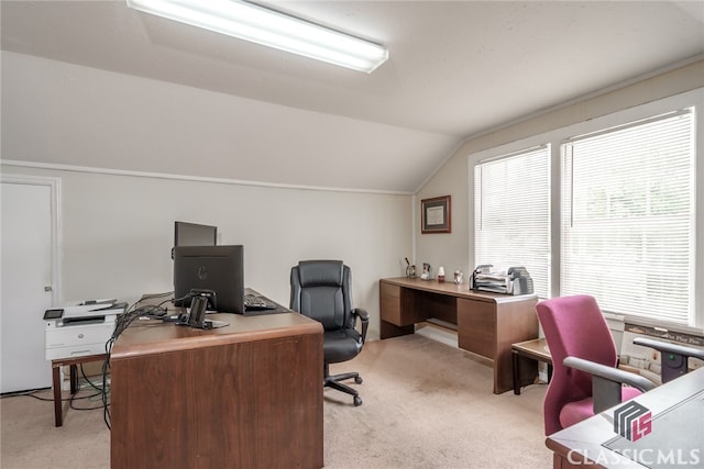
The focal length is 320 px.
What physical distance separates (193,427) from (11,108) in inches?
104

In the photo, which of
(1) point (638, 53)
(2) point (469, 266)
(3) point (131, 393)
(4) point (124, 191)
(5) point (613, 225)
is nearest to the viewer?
(3) point (131, 393)

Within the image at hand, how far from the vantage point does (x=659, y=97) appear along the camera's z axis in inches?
87.4

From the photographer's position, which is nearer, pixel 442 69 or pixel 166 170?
pixel 442 69

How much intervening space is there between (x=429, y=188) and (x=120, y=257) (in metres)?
3.52

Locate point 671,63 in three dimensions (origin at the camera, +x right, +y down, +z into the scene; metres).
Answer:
(2.12, -1.14, 2.13)

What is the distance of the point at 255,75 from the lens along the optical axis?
2234mm

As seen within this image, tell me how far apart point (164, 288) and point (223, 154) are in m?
1.43

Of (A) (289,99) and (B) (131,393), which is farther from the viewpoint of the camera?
(A) (289,99)

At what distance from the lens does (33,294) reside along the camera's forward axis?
274 cm

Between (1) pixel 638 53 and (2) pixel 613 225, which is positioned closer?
(1) pixel 638 53

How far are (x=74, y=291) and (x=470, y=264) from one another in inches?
153

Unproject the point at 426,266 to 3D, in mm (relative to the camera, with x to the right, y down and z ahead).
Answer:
(962, 413, 4148)

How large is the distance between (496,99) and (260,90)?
1925mm

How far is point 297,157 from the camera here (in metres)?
3.35

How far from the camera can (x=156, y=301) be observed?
8.35 ft

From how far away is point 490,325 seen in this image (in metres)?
2.69

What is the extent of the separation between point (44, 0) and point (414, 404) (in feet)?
10.7

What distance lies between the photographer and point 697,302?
2.04 metres

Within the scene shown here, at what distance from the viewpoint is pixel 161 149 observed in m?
2.86

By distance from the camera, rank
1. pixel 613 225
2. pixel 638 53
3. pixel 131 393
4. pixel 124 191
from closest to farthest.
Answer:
pixel 131 393
pixel 638 53
pixel 613 225
pixel 124 191

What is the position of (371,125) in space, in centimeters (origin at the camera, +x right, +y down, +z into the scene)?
(19, -110, 324)

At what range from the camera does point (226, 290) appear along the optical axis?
68.7 inches
